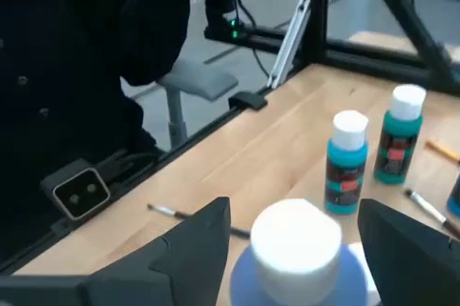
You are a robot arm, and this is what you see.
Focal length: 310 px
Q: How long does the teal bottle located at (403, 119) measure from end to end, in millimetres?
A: 101 mm
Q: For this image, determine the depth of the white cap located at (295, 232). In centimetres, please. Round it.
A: 9 cm
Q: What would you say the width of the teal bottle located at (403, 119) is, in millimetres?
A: 32 mm
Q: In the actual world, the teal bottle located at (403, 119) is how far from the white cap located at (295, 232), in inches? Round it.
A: 9 in
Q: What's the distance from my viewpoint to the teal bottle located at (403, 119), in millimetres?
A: 273 mm
